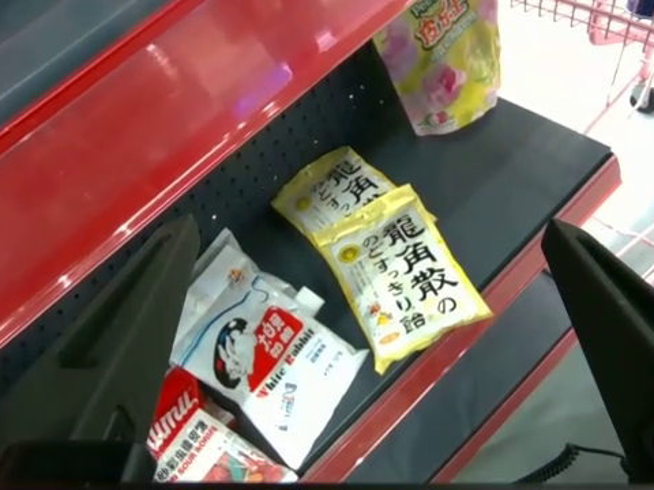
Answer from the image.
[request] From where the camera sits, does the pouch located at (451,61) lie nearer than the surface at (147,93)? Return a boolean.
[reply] False
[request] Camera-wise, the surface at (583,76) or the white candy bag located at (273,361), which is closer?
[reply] The white candy bag located at (273,361).
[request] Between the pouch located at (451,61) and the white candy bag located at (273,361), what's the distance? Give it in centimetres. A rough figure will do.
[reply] 41 cm.
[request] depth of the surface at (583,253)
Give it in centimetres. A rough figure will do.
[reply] 11 cm.
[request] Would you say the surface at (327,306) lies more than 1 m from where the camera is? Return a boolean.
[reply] False
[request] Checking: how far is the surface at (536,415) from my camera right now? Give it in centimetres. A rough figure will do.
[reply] 83 cm.
